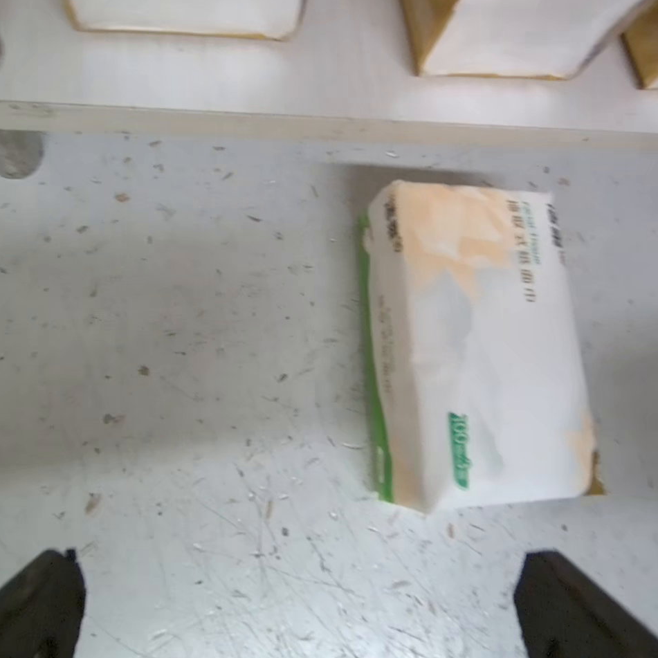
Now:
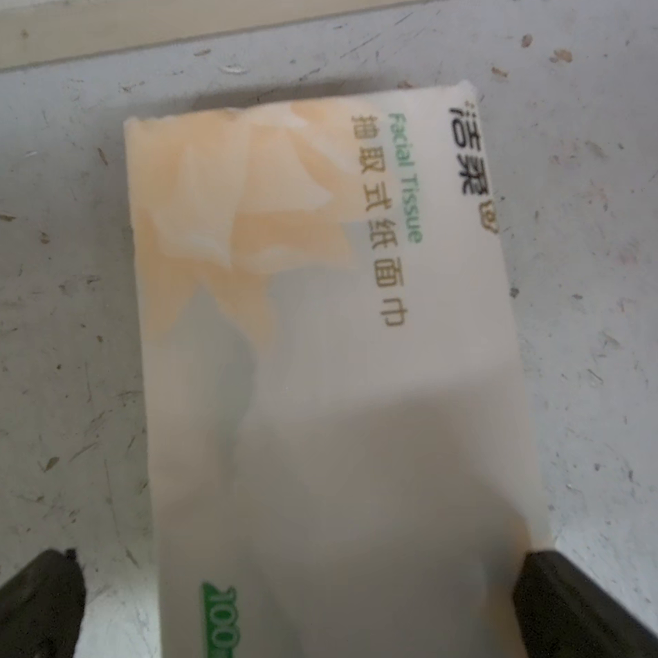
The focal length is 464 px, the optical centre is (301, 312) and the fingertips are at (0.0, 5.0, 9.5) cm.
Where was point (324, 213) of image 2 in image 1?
[499, 243]
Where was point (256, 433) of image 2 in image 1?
[474, 343]
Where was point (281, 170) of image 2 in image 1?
[480, 220]
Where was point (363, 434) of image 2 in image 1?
[517, 350]
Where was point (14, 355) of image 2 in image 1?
[259, 306]
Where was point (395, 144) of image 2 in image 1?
[526, 216]
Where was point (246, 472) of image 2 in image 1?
[470, 361]
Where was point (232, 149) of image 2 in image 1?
[456, 205]
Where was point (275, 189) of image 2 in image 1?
[477, 228]
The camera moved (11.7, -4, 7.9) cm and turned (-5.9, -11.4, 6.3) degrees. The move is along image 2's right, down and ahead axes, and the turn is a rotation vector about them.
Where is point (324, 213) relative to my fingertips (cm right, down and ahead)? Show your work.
Same point in image 1: (499, 243)
Lens distortion: small
Corrected for the turn = (499, 243) rotated by (5.9, 11.4, -6.3) degrees = (613, 152)
Shift in x = 613 - 324 = 289 px
Pixels from centre = 613 - 301 = 312 px
Depth = (focal length · move right - pixels from centre · move ahead) / shift = (464 · 11.7 - 312 · 7.9) / 289 = (5428.8 - 2464.8) / 289 = 2964 / 289 = 10.3 cm
Right of the camera = (x - centre x) · depth / focal length = (324 - 301) · 10.3 / 464 = 0.5 cm
Down from the camera = (y - centre y) · depth / focal length = (213 - 312) · 10.3 / 464 = -2.2 cm
Offset = (right, down, depth) - fingertips = (0.5, -2.2, 10.3) - (0.0, 5.0, 9.5) = (0.5, -7.2, 0.8) cm
Is that point where the fingertips would close? no
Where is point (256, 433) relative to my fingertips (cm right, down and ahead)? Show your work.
Same point in image 1: (474, 343)
Lens distortion: small
Corrected for the turn = (474, 343) rotated by (5.9, 11.4, -6.3) degrees = (589, 269)
Shift in x = 589 - 256 = 333 px
Pixels from centre = 589 - 301 = 288 px
Depth = (focal length · move right - pixels from centre · move ahead) / shift = (464 · 11.7 - 288 · 7.9) / 333 = (5428.8 - 2275.2) / 333 = 3153.6 / 333 = 9.5 cm
Right of the camera ≈ -0.9 cm
Down from the camera ≈ 2.3 cm
Offset = (right, down, depth) - fingertips = (-0.9, 2.3, 9.5) - (0.0, 5.0, 9.5) = (-0.9, -2.7, 0.0) cm
Is that point where the fingertips would close? no
